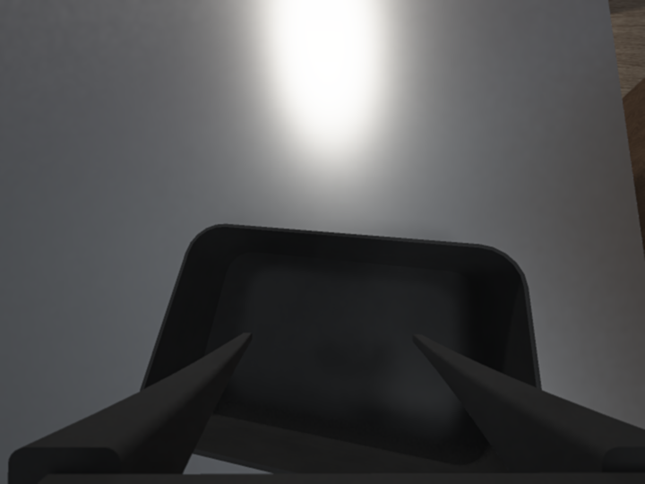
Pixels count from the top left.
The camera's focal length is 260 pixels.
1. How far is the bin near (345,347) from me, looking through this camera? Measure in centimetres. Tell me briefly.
About 27.6 cm from the camera.
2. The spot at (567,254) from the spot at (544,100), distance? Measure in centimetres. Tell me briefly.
roughly 22.3 cm
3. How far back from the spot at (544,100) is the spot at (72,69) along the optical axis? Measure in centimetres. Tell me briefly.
by 16.5 cm
